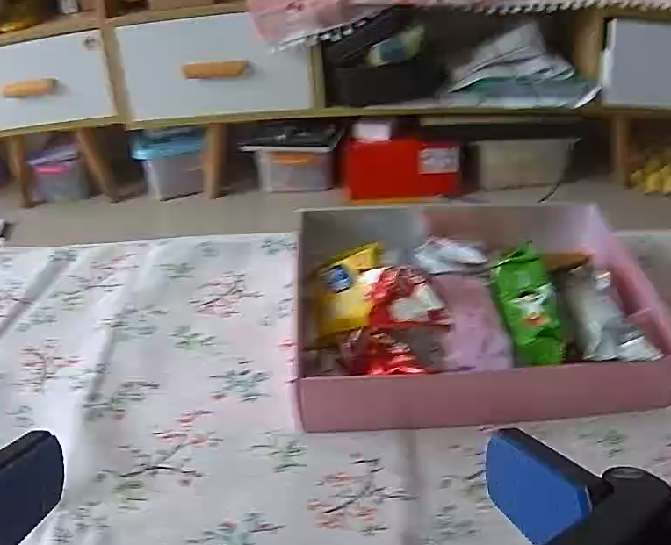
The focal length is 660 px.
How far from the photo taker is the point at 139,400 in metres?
0.397

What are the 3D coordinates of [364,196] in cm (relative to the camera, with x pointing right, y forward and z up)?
(5.8, 126.2, 14.8)

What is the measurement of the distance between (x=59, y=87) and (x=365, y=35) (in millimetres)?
589

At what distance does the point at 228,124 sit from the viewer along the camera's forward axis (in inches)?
48.62

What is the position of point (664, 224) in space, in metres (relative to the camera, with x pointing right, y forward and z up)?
(0.640, 1.153, 0.094)

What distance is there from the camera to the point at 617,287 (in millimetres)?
462

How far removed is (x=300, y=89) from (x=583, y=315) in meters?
0.869

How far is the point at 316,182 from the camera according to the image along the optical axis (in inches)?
50.60

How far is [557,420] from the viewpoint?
376mm

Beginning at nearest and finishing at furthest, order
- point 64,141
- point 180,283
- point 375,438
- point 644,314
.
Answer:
point 375,438 < point 644,314 < point 180,283 < point 64,141

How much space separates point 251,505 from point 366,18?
94.3 centimetres

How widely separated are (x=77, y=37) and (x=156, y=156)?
0.961 feet

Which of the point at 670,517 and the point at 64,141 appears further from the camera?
the point at 64,141

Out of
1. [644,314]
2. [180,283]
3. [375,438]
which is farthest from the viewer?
[180,283]

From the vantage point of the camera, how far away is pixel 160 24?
3.545ft

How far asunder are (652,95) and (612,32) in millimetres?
150

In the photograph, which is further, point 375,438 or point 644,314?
point 644,314

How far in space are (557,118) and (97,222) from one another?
0.930 metres

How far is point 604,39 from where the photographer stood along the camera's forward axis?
1075 mm

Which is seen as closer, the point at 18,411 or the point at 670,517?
the point at 670,517

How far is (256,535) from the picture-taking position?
0.313 m

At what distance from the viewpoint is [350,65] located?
1.124 meters

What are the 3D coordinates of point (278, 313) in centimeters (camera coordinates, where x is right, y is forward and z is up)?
(-4.1, 47.1, -3.0)
